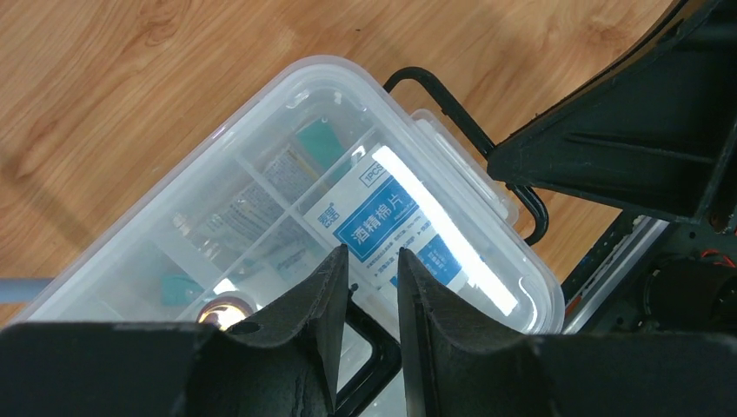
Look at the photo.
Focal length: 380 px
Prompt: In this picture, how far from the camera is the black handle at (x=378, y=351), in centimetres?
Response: It's 16 cm away.

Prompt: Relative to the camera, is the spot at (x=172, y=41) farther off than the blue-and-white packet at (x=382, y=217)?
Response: Yes

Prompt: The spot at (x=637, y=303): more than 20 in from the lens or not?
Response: No

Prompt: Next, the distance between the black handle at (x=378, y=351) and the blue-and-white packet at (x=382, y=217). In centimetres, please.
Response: I'd say 6 cm.

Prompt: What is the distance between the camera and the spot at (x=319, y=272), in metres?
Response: I'd say 0.11 m.

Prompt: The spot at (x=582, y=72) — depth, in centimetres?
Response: It's roughly 31 cm from the lens.

